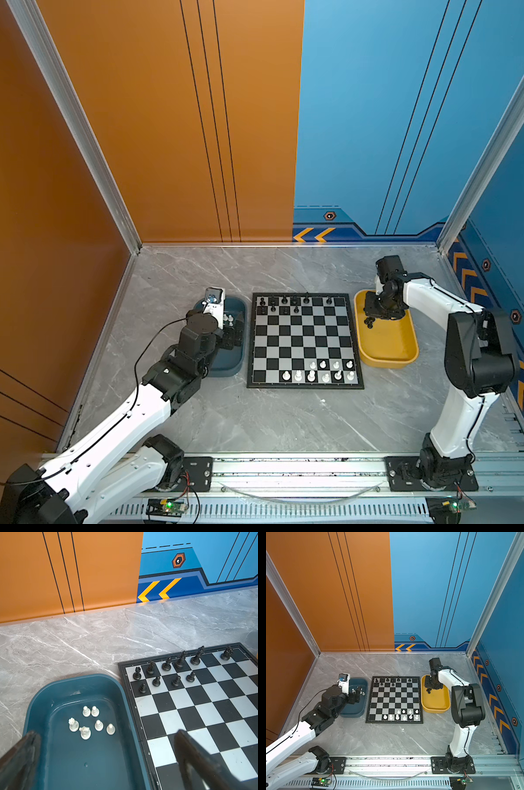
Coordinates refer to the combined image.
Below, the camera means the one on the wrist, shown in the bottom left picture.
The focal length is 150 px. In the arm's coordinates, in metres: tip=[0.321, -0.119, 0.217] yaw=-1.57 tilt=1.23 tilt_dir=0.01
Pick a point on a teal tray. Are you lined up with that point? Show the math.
Teal tray: at (73, 680)
Where the gripper would land if lowered straight down: (107, 782)
Error right in the picture: about -0.061 m
Error up in the picture: about 0.134 m
Picture right, in the arm's axes = (cos(yaw), sin(yaw)) = (cos(-1.57), sin(-1.57)) = (0.001, -1.000)
Picture up, in the arm's axes = (-sin(yaw), cos(yaw)) = (1.000, 0.001)
Move = error right * picture right + error up * picture up = -0.061 * (0.001, -1.000) + 0.134 * (1.000, 0.001) = (0.134, 0.061) m
New position = tip + move = (0.321, -0.119) + (0.134, 0.061) = (0.455, -0.058) m
Length of the move = sqrt(0.134^2 + 0.061^2) = 0.147 m
Lined up (within 0.02 m)? 0.147 >= 0.02, so no
